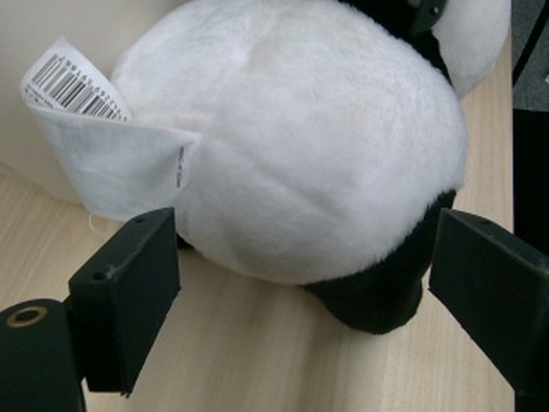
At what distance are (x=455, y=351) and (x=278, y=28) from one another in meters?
0.173

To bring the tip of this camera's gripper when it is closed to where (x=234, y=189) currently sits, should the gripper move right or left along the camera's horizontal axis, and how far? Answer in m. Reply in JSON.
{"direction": "left", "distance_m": 0.023}

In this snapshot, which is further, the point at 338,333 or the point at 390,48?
the point at 338,333

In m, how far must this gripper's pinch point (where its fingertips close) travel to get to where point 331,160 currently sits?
0.023

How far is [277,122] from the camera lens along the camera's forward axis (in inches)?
4.60

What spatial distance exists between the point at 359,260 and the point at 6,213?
9.00 inches

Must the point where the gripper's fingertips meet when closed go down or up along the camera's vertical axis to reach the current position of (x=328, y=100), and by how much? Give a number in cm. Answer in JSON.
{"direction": "up", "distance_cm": 4.0}

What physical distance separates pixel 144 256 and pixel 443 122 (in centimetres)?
11.0

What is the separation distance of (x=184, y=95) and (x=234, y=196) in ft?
0.128

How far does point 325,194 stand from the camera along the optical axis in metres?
0.119

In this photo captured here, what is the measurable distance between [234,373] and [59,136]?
0.138 meters

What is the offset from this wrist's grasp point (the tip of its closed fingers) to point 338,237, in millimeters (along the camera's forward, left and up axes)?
(12, -12, -4)

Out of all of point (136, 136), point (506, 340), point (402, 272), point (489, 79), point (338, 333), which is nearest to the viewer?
point (506, 340)

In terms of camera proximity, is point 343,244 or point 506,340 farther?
point 343,244

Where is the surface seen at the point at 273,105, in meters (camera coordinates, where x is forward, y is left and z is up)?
(0.117, 0.000, 0.032)

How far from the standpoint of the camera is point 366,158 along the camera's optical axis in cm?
11.9

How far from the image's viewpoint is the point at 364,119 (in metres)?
0.118

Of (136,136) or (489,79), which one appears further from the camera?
(489,79)

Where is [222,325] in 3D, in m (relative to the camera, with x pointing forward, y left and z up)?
(0.200, 0.028, -0.064)

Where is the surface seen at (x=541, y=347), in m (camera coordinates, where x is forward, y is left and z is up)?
(0.066, -0.048, -0.025)

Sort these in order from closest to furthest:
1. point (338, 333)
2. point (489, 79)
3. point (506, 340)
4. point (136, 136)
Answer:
point (506, 340)
point (136, 136)
point (338, 333)
point (489, 79)

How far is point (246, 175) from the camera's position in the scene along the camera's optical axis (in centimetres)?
12.1

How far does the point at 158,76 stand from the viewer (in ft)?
0.434

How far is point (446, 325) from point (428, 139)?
4.45 inches

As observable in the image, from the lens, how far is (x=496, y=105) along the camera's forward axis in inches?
9.57

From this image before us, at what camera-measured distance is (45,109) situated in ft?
0.416

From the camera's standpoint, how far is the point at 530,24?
1.084 meters
